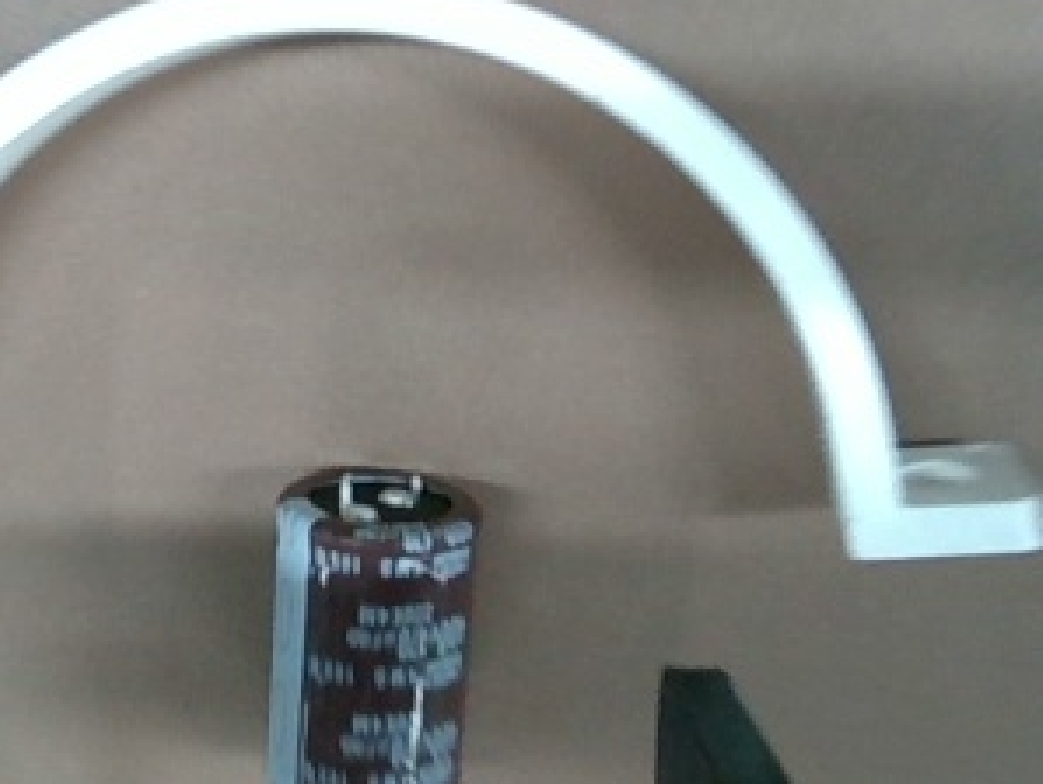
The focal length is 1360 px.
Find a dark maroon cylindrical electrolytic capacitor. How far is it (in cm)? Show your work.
Pixel: (379, 649)
Endpoints: (269, 647), (468, 658)
Apparent size = √((468 - 269)² + (658 - 647)²) = 199 px
Actual size ≈ 2.9 cm
Distance from the camera = focal length · actual size / apparent size = 1360 · 2.9 / 199 = 19.8 cm
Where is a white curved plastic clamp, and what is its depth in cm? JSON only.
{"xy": [334, 5], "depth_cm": 18.4}
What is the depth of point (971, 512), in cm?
18.2
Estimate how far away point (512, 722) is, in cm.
21.9
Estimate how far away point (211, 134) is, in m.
0.211
